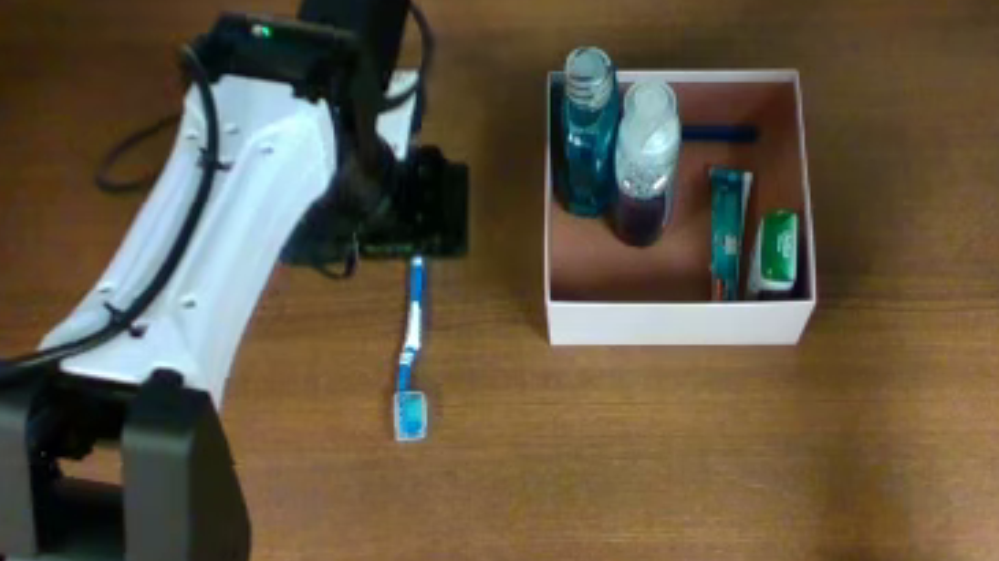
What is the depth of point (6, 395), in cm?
46.0
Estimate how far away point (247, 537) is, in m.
0.532
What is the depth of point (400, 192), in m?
0.764
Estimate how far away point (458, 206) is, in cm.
79.1
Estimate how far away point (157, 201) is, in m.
0.535
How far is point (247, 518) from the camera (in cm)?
52.8
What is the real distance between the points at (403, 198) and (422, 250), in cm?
3.4
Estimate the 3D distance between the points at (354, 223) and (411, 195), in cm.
4.6
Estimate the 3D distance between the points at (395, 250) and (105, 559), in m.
0.318
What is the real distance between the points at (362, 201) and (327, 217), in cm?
3.0
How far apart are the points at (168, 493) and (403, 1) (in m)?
0.357
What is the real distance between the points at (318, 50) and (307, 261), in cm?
23.0
